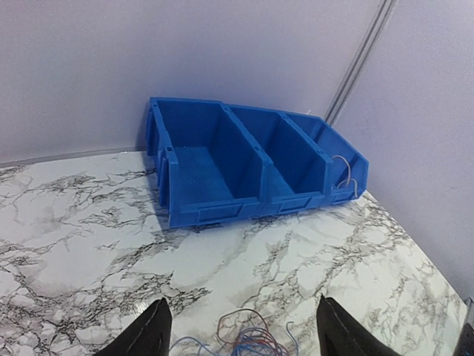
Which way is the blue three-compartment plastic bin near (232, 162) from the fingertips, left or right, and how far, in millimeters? 18 mm left or so.
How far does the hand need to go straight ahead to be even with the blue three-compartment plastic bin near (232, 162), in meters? About 0.369 m.
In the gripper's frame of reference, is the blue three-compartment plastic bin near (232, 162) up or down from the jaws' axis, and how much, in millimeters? Shift 70 mm down.
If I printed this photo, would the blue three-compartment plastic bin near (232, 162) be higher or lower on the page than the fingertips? In the photo, the blue three-compartment plastic bin near (232, 162) appears higher than the fingertips.
